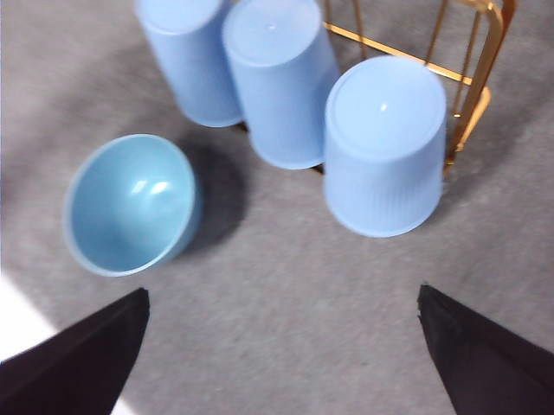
In a straight line, how far is the bowl @ 131,203 from the fingertips?
Answer:
My estimate: 289 millimetres.
